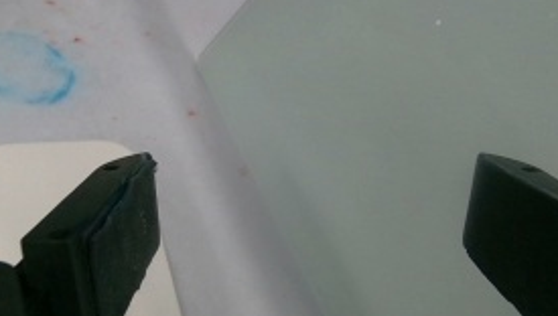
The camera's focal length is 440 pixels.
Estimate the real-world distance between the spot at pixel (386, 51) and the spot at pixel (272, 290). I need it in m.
My estimate is 0.121 metres.
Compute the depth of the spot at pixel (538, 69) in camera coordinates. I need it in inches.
The camera is 6.2 inches from the spot at pixel (538, 69).
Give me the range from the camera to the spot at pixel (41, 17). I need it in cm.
Close to 23.7 centimetres.
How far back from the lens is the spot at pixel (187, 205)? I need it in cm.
Maybe 21.4 centimetres.
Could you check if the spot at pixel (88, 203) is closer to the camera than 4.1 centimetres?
No.
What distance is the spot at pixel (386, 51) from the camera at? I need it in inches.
Its depth is about 7.6 inches.
